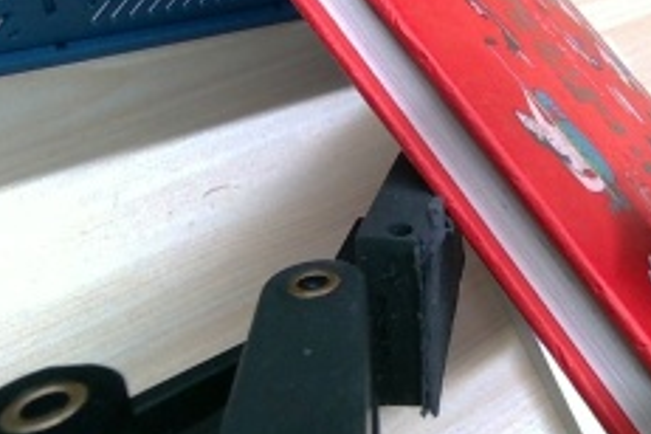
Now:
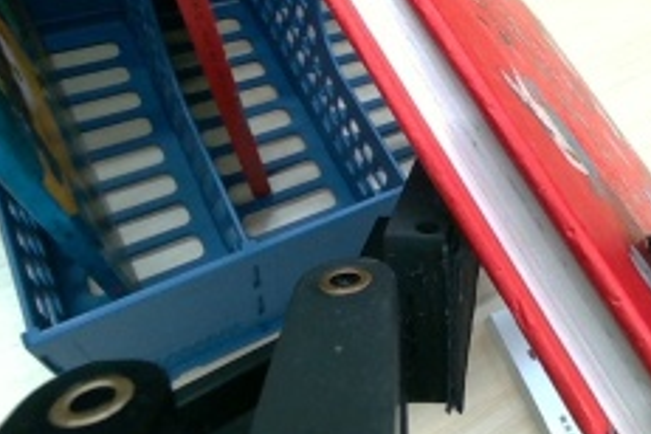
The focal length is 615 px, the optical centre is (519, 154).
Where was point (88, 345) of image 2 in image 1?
out of view
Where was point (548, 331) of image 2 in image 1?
moved
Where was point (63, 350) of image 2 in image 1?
out of view
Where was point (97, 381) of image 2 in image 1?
on the gripper
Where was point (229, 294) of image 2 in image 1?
out of view
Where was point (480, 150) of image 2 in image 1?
moved
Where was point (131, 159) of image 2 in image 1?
out of view
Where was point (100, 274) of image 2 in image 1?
out of view
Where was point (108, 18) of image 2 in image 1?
out of view
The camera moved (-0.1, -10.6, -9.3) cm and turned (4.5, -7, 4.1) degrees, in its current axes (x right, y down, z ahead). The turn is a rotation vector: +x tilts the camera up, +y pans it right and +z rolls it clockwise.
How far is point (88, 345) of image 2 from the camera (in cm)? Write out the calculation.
Match in image 1: out of view, so can't triangulate
Estimated depth ≈ 25.0 cm
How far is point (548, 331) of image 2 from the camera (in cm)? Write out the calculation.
Match in image 1: it moved, so can't triangulate
Estimated depth ≈ 7.5 cm
